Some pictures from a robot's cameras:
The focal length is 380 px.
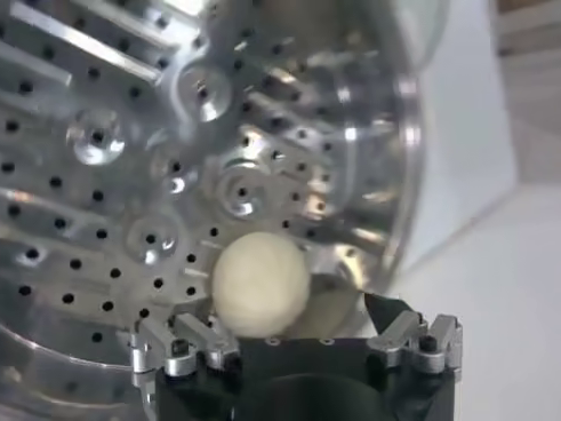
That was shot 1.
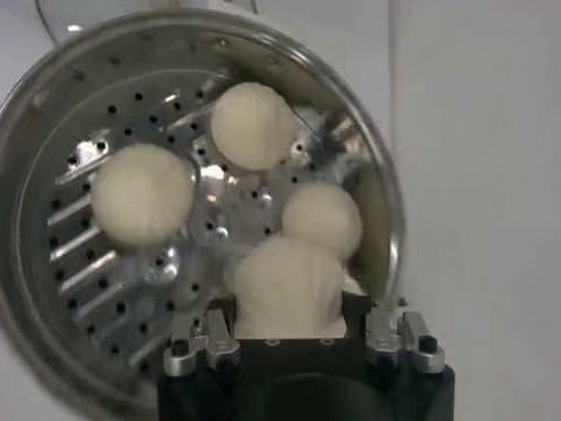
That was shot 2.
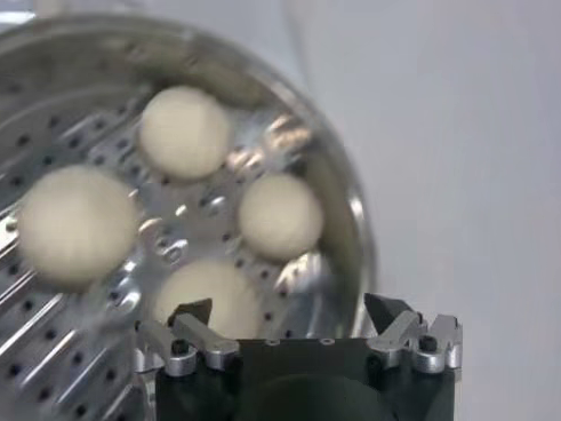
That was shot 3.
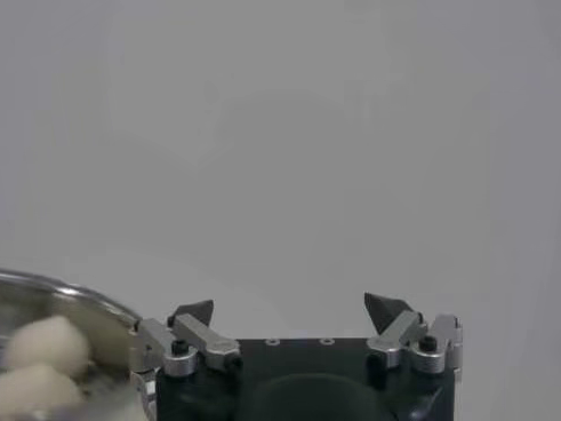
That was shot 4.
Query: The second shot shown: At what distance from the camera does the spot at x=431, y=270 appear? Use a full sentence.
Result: Seen from the camera, the spot at x=431, y=270 lies at a depth of 50.9 centimeters.
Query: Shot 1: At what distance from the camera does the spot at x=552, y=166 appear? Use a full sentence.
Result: In camera coordinates, the spot at x=552, y=166 has a depth of 66.3 centimeters.
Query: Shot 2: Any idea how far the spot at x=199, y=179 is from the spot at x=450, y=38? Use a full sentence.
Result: The estimated distance from the spot at x=450, y=38 to the spot at x=199, y=179 is 43.7 centimeters.
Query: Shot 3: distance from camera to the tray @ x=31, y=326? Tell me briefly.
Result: The depth at the tray @ x=31, y=326 is 23.1 centimeters.
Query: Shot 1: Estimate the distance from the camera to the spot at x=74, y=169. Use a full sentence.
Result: The camera is separated from the spot at x=74, y=169 by 22.9 centimeters.
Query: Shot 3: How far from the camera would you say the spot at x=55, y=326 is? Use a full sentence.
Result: From the lens, the spot at x=55, y=326 is about 23.7 centimeters away.
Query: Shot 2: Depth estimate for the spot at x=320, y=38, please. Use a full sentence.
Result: The spot at x=320, y=38 appears at a camera distance of 60.0 centimeters.
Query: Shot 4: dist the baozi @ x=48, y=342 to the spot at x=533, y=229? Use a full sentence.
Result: Measured in 3D, the distance from the baozi @ x=48, y=342 to the spot at x=533, y=229 is 56.8 centimeters.
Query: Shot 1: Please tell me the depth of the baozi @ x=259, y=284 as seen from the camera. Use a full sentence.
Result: The distance from the camera to the baozi @ x=259, y=284 is 24.8 centimeters.
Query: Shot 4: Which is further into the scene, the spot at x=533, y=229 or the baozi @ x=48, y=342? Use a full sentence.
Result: Between the spot at x=533, y=229 and the baozi @ x=48, y=342, the more distant from the lens is the spot at x=533, y=229.
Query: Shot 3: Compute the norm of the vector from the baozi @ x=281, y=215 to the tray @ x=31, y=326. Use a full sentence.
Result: Going straight from the baozi @ x=281, y=215 to the tray @ x=31, y=326 covers 18.5 centimeters.
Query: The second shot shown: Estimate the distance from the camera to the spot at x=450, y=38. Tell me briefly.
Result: The depth at the spot at x=450, y=38 is 54.2 centimeters.
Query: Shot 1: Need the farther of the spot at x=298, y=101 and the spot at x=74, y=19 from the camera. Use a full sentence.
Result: Comparing how far the spot at x=298, y=101 and the spot at x=74, y=19 are from the camera, the farther is the spot at x=298, y=101.
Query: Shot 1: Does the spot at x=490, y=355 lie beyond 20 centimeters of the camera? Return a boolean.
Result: true
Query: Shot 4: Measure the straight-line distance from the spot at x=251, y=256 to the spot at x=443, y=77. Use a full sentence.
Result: The actual distance between the spot at x=251, y=256 and the spot at x=443, y=77 is close to 37.4 centimeters.
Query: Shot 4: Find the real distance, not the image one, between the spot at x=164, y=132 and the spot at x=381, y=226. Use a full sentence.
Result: The distance separating the spot at x=164, y=132 and the spot at x=381, y=226 is roughly 39.4 centimeters.
